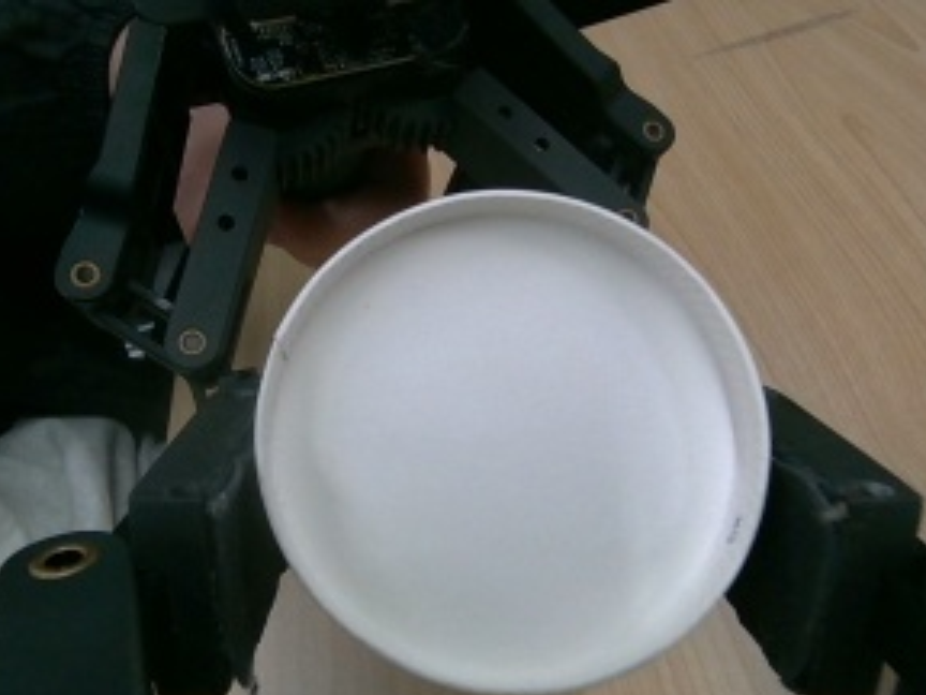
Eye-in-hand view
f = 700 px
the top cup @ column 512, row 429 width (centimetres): 5.4
